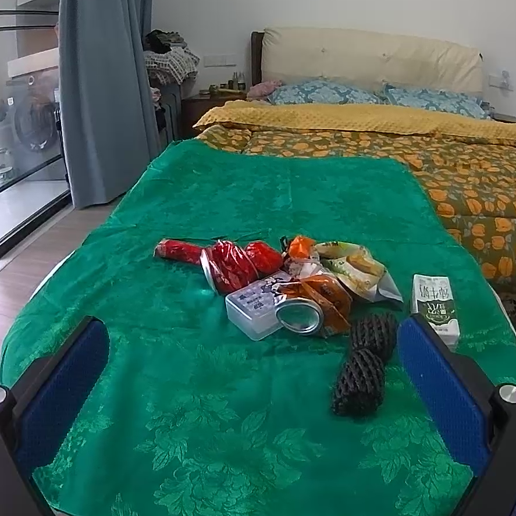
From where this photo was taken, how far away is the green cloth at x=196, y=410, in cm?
around 29.9cm

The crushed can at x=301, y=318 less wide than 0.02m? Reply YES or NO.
NO

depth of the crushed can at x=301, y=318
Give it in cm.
around 37.4cm

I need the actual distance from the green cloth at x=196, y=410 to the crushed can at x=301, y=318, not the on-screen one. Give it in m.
around 0.148m

